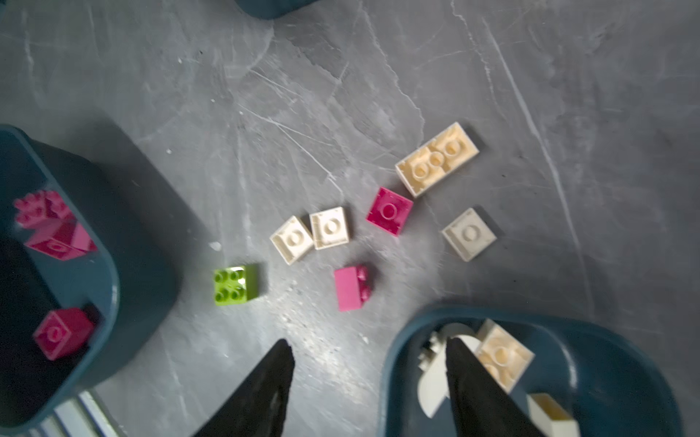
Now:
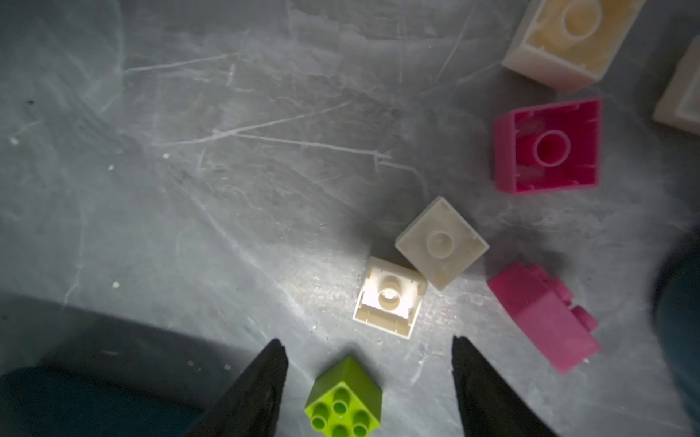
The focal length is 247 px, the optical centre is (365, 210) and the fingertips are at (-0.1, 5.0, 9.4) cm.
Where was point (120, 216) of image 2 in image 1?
[198, 123]
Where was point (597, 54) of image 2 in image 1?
[419, 186]
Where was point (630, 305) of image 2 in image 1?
[400, 321]
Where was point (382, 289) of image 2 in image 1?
[292, 235]
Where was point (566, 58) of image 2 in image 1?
[409, 181]
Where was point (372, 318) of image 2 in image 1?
[278, 245]
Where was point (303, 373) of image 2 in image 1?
[225, 259]
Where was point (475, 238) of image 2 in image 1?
[344, 234]
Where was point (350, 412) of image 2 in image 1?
[237, 283]
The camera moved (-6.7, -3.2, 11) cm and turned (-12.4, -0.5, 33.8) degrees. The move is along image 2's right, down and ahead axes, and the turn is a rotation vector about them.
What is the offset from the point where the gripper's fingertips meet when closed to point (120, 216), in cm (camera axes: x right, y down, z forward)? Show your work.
Match in image 1: (198, 123)
Lens distortion: small, but non-square pixels can throw off triangulation
Depth by eye ≈ 15.5 cm
Right of the camera = (x - centre x) · depth / focal length = (120 - 365) · 15.5 / 247 = -15.4 cm
Down from the camera = (y - centre y) · depth / focal length = (216 - 210) · 15.5 / 247 = 0.4 cm
Offset = (right, down, depth) - fingertips = (-15.4, 0.4, 15.5) - (-0.1, 5.0, 9.4) = (-15.3, -4.6, 6.1) cm
Would the fingertips close on that exact spot? no
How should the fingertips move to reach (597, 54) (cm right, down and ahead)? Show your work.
Match in image 1: (419, 186)
Lens distortion: small
Corrected for the turn = (419, 186) rotated by (12.4, 0.5, -33.8) degrees = (385, 104)
Disparity in x = 385 - 597 = -212 px
Pixels from centre = 385 - 365 = 20 px
Depth = (focal length · move right - pixels from centre · move ahead) / disparity = (247 · (-6.7) - 20 · 11) / (-212) = (-1654.9 - 220) / (-212) = -1874.9 / (-212) = 8.8 cm
Right of the camera ≈ 8.4 cm
Down from the camera ≈ -5.3 cm
Offset = (right, down, depth) - fingertips = (8.4, -5.3, 8.8) - (-0.1, 5.0, 9.4) = (8.5, -10.3, -0.6) cm
Would the fingertips close on that exact spot? no
